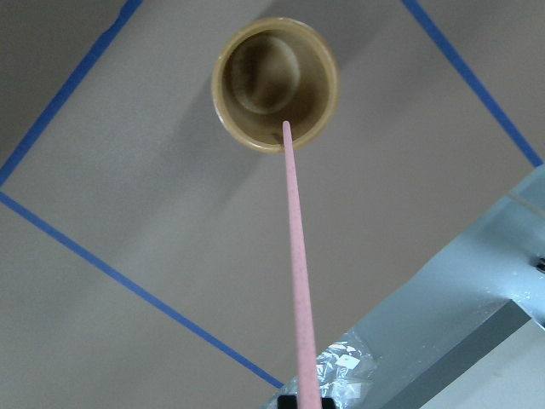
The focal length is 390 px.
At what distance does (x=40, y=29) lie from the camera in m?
0.341

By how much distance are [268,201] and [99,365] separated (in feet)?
0.957

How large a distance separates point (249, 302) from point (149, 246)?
130mm

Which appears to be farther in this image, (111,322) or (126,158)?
(111,322)

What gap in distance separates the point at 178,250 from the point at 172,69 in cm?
18.5

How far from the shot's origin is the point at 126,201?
15.84 inches

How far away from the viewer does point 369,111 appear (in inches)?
15.16

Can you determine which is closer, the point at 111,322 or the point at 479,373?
the point at 111,322

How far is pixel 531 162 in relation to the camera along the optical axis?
1.358ft

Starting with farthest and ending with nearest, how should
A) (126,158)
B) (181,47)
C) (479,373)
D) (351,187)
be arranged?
(479,373) > (351,187) > (126,158) > (181,47)

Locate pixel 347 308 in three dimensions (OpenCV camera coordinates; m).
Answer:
(0.087, 0.126, 0.468)

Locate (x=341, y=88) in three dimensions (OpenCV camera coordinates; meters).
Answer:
(0.064, -0.110, 0.375)

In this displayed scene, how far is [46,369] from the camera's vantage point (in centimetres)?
47.1

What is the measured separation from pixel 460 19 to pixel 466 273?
4.115 ft

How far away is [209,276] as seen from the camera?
17.32 inches

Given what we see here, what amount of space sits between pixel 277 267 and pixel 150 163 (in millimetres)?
177

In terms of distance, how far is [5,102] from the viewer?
0.360 meters

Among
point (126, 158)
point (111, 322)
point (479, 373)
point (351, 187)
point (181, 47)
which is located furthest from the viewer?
point (479, 373)

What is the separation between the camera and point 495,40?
36.7cm

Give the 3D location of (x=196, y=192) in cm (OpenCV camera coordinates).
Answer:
(-7.9, -1.1, 40.4)

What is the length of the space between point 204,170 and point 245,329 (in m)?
0.200

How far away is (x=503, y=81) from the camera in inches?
15.03

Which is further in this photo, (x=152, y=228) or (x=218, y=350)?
(x=218, y=350)
